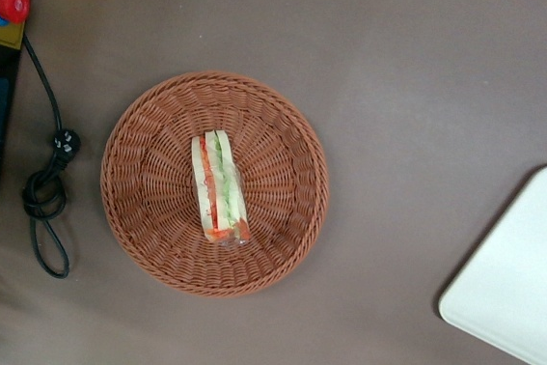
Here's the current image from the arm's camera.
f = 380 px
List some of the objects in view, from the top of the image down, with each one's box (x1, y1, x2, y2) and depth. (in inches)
- brown wicker basket: [101, 71, 329, 296], 20.9 in
- wrapped sandwich: [192, 130, 251, 244], 17.6 in

